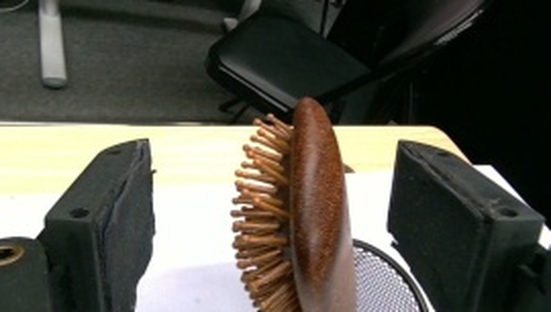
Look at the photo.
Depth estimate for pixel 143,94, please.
151.1 cm
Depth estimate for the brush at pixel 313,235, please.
13.4 cm
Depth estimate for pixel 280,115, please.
98.4 cm
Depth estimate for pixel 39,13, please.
150.9 cm
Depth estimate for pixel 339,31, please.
149.4 cm
